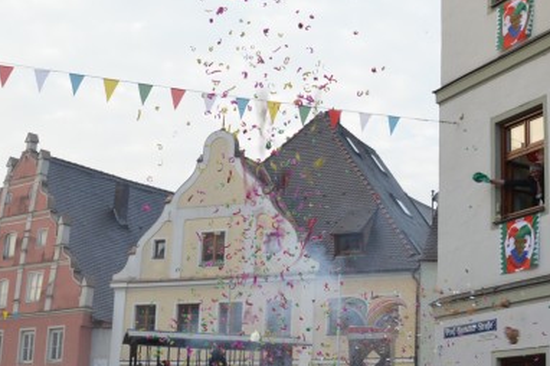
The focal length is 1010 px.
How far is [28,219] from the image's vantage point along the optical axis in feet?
174

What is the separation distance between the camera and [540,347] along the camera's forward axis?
570 inches

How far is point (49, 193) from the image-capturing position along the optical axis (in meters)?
52.8

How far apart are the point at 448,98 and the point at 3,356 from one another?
38.2m

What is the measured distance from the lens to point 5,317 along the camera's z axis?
51.6 m

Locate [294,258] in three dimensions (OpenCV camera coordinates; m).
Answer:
(0.79, 3.00, 40.47)

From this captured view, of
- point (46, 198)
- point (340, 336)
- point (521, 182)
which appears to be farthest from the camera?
point (46, 198)

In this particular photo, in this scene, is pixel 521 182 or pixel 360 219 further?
pixel 360 219

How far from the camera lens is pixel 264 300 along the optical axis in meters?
41.1

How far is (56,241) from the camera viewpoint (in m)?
51.2

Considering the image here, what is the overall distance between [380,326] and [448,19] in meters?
23.4

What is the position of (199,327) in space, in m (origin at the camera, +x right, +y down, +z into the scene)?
(-3.08, 6.01, 42.93)

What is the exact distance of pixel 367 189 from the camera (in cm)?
4377

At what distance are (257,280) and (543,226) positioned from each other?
27.4m

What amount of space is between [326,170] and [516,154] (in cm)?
2898

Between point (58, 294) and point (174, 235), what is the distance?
8325 millimetres

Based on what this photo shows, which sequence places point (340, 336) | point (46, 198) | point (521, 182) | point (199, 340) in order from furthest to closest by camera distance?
1. point (46, 198)
2. point (340, 336)
3. point (199, 340)
4. point (521, 182)

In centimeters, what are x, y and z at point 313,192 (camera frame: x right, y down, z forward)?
(168, 41, 4458)

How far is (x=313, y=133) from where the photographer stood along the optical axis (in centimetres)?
4518

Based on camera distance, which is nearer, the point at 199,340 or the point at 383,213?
the point at 199,340

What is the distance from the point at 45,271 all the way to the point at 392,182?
17375 mm

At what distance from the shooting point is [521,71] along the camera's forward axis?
1559 cm
